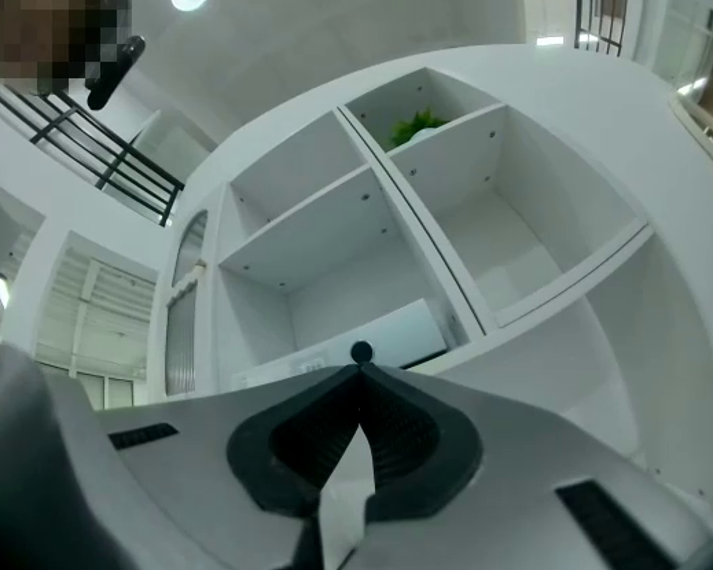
1. Say how far the point at (359, 228) is from the pale box at (359, 331).
They're about 27.4 centimetres apart.
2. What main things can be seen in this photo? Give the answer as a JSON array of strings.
["white shelving unit", "green plant", "white box-like object", "black railing", "ceiling light", "gripper"]
3. Work out whether the point at (487, 349) or the point at (526, 291) is the more distant one.
Farther: the point at (526, 291)
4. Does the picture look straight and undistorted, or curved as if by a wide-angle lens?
Curved, as if by a wide-angle lens
5. whether the point at (368, 327) is farther from the viewer than the point at (322, 157)
(Y/N)
N
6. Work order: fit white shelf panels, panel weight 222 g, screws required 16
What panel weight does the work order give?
222 g
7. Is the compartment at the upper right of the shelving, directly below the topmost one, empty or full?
Empty
8. how much further back is the point at (359, 228) compared to the pale box at (359, 331)
About 21.1 centimetres.
